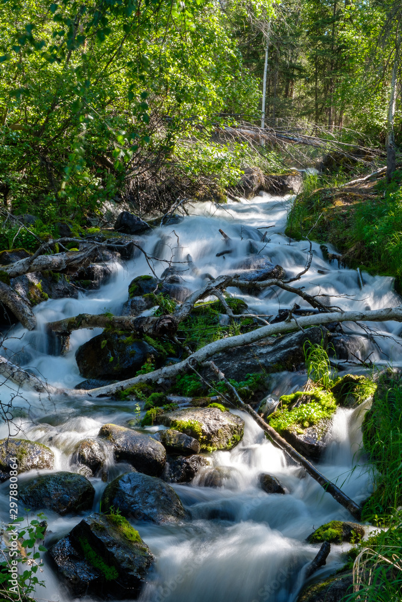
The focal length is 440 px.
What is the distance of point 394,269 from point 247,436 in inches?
222

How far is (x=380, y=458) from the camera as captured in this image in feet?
13.0

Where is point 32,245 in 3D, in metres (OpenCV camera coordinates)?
(-3.64, -1.19, 9.63)

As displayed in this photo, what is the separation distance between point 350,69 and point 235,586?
25789 millimetres

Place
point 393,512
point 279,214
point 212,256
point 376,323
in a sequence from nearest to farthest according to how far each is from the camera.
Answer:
point 393,512 < point 376,323 < point 212,256 < point 279,214

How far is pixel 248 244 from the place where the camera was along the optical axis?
11.4m

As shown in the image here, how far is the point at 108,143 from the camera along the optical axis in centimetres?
984

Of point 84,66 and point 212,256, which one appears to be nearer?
point 84,66

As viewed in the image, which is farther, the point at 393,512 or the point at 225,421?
the point at 225,421

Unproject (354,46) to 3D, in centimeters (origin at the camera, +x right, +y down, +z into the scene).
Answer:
(610, -1012, 1764)

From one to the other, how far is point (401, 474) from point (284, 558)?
42.4 inches

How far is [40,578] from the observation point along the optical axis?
2918 mm

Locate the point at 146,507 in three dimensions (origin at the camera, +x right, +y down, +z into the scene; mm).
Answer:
(-460, 1750, 3770)

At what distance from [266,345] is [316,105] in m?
23.4

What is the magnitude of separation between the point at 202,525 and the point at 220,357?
298 centimetres

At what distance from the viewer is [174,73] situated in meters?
10.2

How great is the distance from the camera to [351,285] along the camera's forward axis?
9.16 metres

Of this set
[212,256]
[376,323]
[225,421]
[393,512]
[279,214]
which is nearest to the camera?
[393,512]

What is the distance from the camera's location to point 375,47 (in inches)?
264

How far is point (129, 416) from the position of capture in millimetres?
5566

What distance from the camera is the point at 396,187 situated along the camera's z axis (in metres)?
10.6

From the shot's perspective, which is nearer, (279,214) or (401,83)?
(401,83)

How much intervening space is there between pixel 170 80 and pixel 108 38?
79.7 inches
